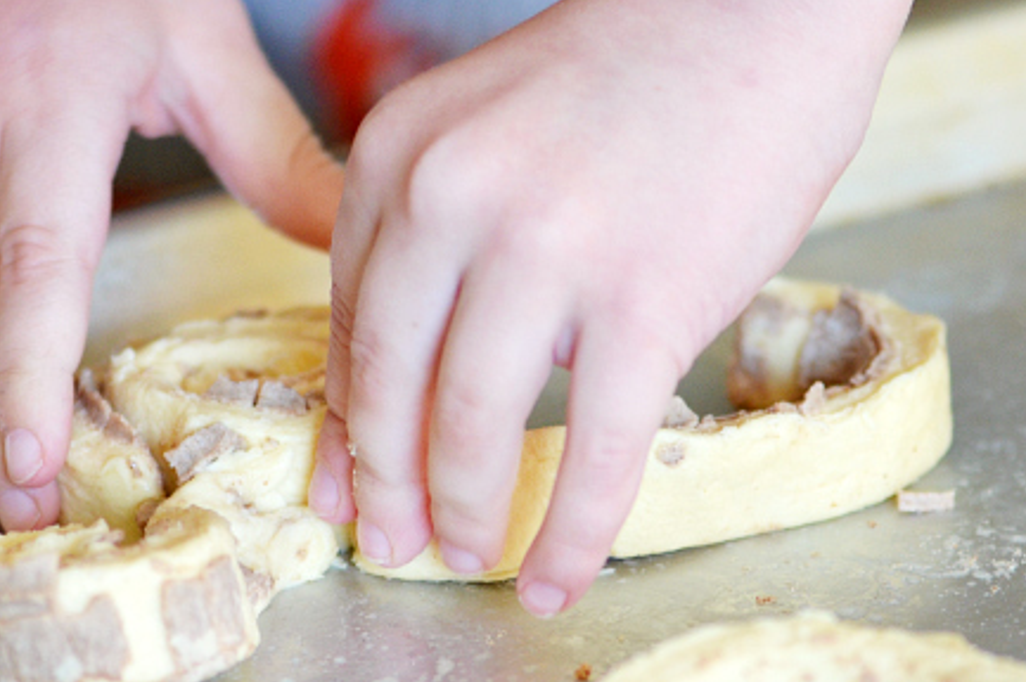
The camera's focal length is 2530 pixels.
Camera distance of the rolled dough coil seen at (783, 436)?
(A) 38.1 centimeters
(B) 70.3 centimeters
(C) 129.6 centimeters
A

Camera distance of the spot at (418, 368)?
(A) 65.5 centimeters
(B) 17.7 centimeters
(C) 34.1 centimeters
C

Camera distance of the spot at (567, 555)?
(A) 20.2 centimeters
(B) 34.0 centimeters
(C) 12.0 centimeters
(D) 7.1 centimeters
B

